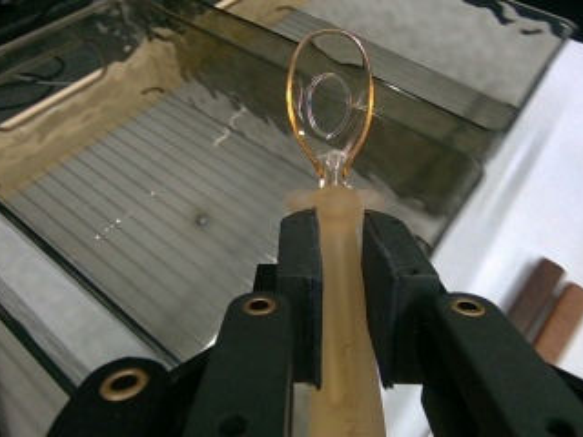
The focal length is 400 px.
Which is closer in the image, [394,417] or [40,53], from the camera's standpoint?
[394,417]

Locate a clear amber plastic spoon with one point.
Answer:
(332, 117)

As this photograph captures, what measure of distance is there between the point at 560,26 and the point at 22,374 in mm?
390

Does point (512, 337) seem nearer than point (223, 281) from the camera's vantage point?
Yes

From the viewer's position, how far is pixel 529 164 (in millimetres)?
289

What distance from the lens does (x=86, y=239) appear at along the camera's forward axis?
0.797ft

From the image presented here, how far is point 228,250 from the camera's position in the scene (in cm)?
24.1

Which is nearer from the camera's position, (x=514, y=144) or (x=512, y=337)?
(x=512, y=337)

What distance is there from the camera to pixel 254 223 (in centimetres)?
25.3

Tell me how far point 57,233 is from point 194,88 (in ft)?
0.468

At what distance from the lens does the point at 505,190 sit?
274mm

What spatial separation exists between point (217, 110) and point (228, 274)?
13.7cm

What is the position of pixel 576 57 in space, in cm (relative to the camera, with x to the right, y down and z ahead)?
(27.1, -15.3, 36.4)

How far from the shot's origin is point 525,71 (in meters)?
0.302

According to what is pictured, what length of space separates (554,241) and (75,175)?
1.054ft

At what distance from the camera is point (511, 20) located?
289mm

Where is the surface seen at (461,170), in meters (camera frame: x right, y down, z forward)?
(0.084, -0.024, 0.193)

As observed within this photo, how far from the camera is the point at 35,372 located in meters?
0.199
